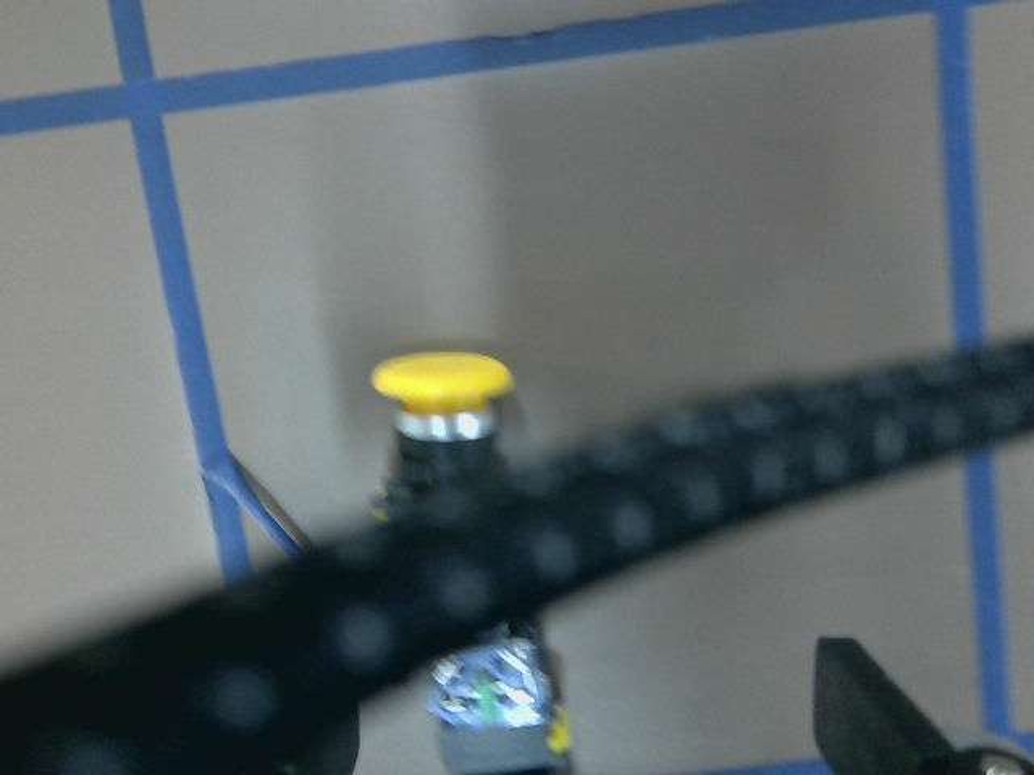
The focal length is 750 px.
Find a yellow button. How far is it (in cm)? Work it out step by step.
Location: (432, 383)
Opposite edges: (374, 383), (512, 383)
Size in pixels = 512 - 374 = 138 px
Real size ≈ 4.0 cm
Depth = focal length · real size / size in pixels = 750 · 4.0 / 138 = 21.7 cm
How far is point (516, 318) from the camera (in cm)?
23.4
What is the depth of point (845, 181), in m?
0.227
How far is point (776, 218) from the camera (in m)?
0.229
